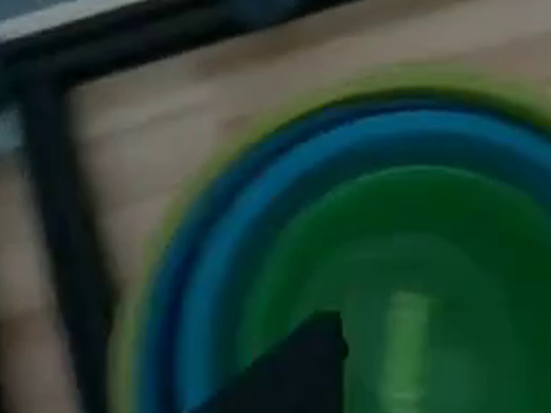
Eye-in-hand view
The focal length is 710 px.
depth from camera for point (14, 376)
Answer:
Approximately 31.7 cm.
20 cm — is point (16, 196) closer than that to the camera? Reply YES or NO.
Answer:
NO.
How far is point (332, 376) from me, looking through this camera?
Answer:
Point (332, 376) sits about 9.1 cm away.
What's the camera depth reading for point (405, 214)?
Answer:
It's about 24.3 cm away.
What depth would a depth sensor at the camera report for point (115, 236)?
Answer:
32.3 cm from the camera.
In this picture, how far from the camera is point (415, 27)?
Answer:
Roughly 32.3 cm from the viewpoint.
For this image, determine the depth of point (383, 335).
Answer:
The depth is 24.6 cm.
